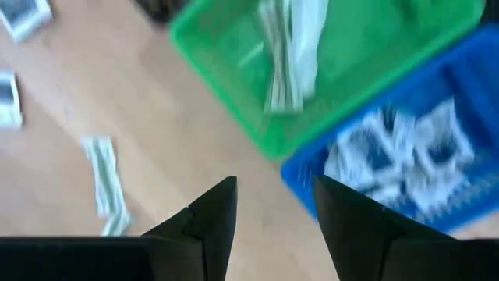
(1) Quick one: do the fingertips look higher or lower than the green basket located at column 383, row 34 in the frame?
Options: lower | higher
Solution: lower
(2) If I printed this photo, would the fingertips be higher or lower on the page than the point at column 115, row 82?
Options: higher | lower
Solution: lower
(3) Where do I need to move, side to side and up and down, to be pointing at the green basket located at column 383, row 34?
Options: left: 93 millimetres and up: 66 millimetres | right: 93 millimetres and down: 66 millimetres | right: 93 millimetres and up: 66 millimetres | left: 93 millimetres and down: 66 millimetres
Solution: right: 93 millimetres and up: 66 millimetres
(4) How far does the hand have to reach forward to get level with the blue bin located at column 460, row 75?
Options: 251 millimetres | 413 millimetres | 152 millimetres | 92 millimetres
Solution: 92 millimetres
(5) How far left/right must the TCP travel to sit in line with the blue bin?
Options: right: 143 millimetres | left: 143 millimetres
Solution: right: 143 millimetres
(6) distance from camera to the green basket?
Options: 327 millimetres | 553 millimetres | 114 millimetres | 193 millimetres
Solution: 193 millimetres
